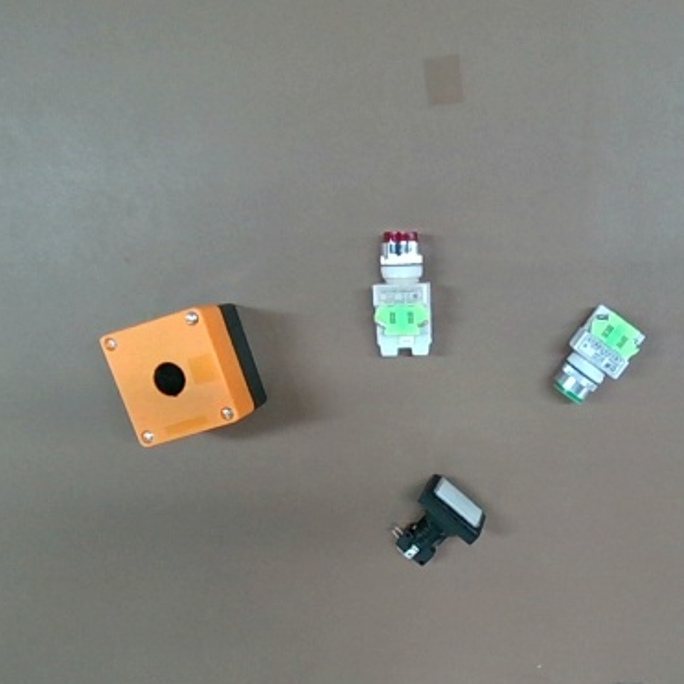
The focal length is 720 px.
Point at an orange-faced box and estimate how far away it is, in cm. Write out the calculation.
Pixel: (184, 370)
Opposite edges: (119, 395), (250, 351)
Size in pixels = √((250 - 119)² + (395 - 351)²) = 138 px
True size ≈ 8.9 cm
Distance = focal length · true size / size in pixels = 720 · 8.9 / 138 = 46.4 cm
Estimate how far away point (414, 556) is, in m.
0.530
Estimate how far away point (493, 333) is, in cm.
50.2
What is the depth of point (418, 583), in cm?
55.1
